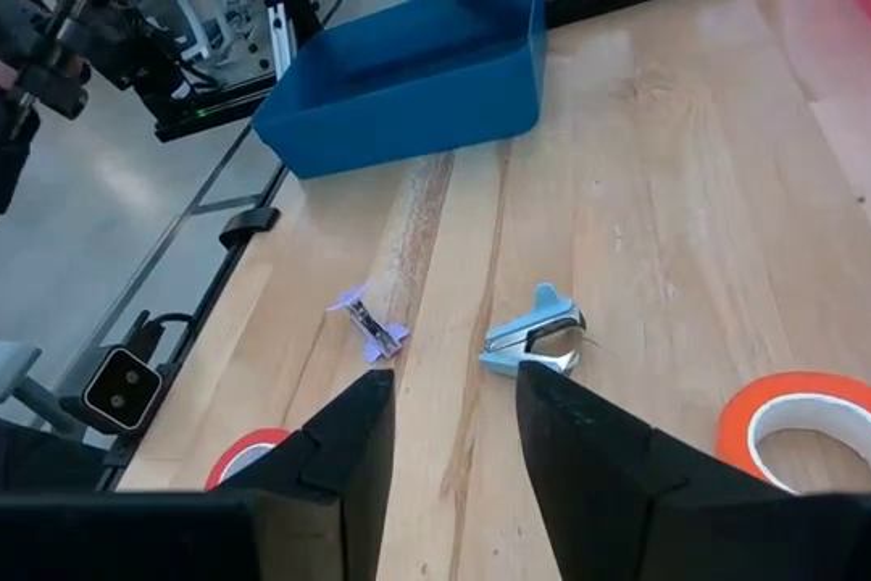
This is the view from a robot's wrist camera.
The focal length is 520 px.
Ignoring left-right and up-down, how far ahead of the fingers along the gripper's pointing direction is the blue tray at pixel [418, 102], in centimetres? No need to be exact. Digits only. 34
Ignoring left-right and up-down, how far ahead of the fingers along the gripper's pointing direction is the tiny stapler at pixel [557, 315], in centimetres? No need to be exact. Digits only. 14
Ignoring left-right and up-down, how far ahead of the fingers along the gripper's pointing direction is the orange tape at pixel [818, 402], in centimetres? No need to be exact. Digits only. 7
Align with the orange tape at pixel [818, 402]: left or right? right
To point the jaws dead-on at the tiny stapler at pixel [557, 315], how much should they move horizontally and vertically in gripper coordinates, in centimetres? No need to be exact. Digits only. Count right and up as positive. (+6, -4)
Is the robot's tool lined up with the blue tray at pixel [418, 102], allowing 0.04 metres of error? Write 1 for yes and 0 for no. 0
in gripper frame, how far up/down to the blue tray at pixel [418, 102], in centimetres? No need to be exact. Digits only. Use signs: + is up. +5
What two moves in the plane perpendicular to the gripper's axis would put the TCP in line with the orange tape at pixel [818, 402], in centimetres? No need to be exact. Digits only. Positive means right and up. (+14, -5)
